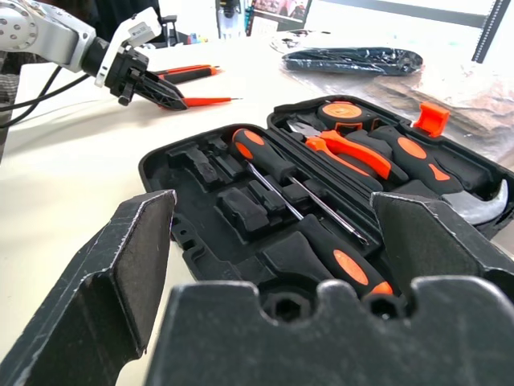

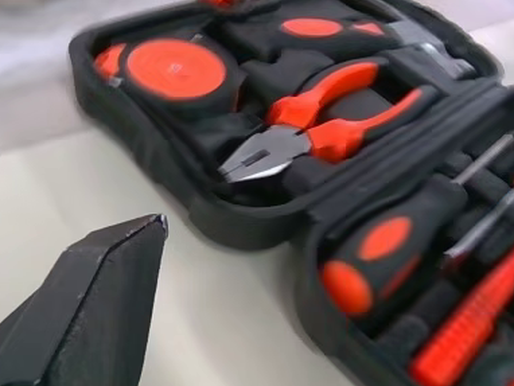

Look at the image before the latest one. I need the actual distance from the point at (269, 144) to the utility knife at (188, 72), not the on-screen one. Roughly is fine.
12 in
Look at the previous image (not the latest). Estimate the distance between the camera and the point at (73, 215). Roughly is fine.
11 in
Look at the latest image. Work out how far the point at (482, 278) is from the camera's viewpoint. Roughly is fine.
9 in
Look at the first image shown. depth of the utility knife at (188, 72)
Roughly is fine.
21 in
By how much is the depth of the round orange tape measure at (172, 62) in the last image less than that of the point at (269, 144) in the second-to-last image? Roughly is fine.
3 in
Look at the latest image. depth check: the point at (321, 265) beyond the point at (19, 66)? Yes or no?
no
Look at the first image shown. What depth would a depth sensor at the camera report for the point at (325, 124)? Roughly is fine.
14 in
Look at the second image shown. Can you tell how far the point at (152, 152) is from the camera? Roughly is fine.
9 in
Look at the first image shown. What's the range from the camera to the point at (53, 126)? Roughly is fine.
16 in
